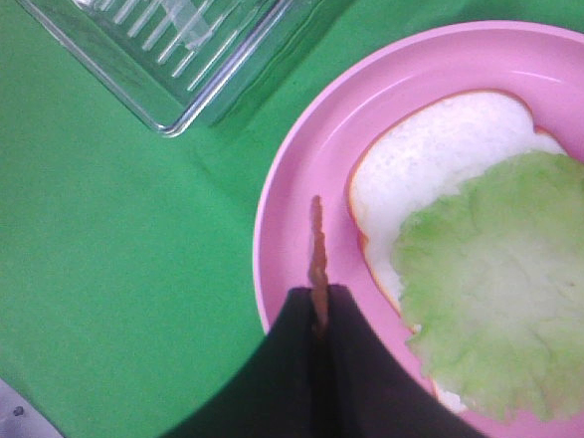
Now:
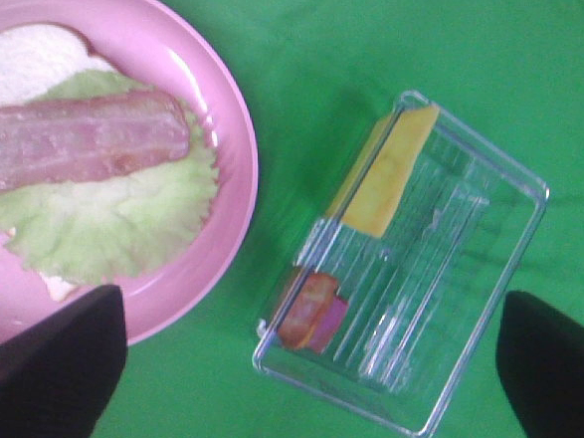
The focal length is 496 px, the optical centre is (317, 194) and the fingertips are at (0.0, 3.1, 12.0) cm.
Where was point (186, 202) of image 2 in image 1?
out of view
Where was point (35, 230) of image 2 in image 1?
[440, 332]
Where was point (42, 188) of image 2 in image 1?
[456, 285]
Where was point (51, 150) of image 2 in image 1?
[474, 245]
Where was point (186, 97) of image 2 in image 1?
out of view
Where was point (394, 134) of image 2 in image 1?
out of view
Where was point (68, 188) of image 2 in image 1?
[484, 291]
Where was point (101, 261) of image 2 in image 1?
[507, 388]
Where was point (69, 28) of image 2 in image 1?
[514, 96]
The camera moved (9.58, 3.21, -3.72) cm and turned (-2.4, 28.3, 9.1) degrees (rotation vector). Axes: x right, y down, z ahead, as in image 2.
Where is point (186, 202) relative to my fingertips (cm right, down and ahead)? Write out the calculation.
Match in image 1: out of view, so can't triangulate
Depth ≈ 28.1 cm
Right of the camera = (x − centre x) × depth / focal length = (186 − 317) × 28.1 / 496 = -7.4 cm
Down from the camera = (y − centre y) × depth / focal length = (202 − 194) × 28.1 / 496 = 0.5 cm
Offset = (right, down, depth) − fingertips = (-7.4, 0.5, 28.1) − (0.0, 3.1, 12.0) = (-7.4, -2.6, 16.1) cm
Between the fingers? no
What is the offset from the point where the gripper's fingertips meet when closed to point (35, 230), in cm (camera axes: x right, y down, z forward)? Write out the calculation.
Match in image 1: (440, 332)
Lens distortion: small
Corrected for the turn = (440, 332) rotated by (2.4, -28.3, -9.1) degrees = (210, 307)
Disparity in x = 210 − 35 = 175 px
Pixels from centre = 210 − 317 = -107 px
Depth = (focal length × move right − pixels from centre × move ahead) / disparity = (496 × 9.58 − (-107) × (-3.72)) / 175 = (4751.68 − 398.04) / 175 = 4353.64 / 175 = 24.9 cm
Right of the camera ≈ -14.0 cm
Down from the camera ≈ 1.8 cm
Offset = (right, down, depth) − fingertips = (-14.0, 1.8, 24.9) − (0.0, 3.1, 12.0) = (-14.0, -1.3, 12.9) cm
Between the fingers? no
